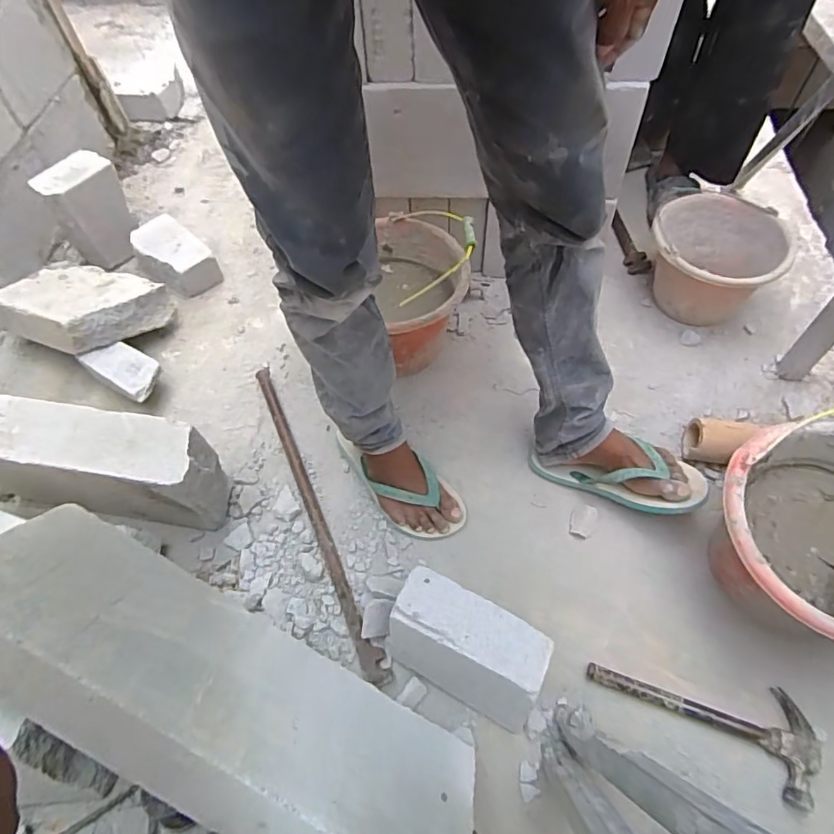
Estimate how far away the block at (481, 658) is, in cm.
71.7
